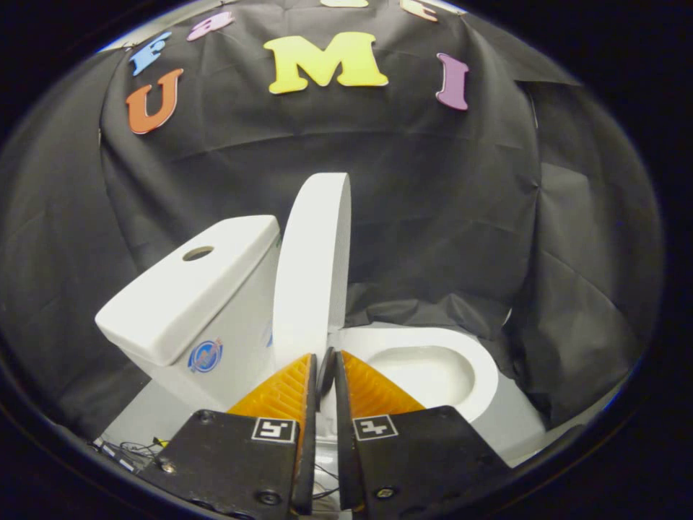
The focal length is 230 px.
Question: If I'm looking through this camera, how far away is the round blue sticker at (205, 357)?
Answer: About 0.190 m from the camera.

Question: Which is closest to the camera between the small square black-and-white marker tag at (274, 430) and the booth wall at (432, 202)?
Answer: The small square black-and-white marker tag is closer to the camera.

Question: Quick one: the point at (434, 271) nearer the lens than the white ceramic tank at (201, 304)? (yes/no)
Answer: no

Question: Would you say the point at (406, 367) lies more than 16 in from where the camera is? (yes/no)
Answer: yes

